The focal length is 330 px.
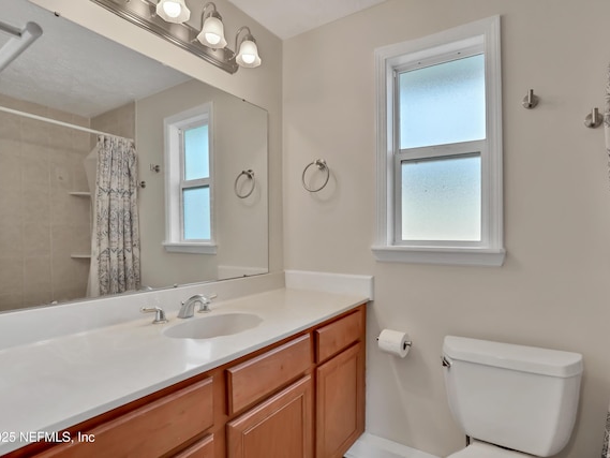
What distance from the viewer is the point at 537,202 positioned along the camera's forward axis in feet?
4.52

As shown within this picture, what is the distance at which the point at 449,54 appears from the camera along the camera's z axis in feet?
5.37

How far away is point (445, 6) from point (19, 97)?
1.81 meters

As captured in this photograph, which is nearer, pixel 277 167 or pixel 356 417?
pixel 356 417

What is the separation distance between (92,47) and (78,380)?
1.17 meters

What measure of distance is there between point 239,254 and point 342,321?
70cm

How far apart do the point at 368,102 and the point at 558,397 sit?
1576 mm

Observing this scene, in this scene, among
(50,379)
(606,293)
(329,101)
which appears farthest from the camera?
(329,101)

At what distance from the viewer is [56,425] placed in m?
0.64

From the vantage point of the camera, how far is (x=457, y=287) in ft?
5.11

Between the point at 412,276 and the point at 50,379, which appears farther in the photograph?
the point at 412,276

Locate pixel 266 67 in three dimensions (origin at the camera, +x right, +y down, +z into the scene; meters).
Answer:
(-0.23, -1.00, 2.03)

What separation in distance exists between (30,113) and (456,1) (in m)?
1.84

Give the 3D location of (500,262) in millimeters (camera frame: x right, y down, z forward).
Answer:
(885, 150, 1444)

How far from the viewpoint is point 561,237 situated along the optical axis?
133cm

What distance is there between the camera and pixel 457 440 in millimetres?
1556

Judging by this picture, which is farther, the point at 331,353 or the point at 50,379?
the point at 331,353

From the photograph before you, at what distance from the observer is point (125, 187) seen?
1.41 metres

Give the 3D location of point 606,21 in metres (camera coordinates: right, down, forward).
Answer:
(1.19, -0.82, 1.24)

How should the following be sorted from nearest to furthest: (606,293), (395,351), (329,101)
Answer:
(606,293), (395,351), (329,101)

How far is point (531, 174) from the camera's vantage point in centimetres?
139

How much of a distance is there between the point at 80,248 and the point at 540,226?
6.07 feet

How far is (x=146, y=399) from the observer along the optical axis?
807 millimetres
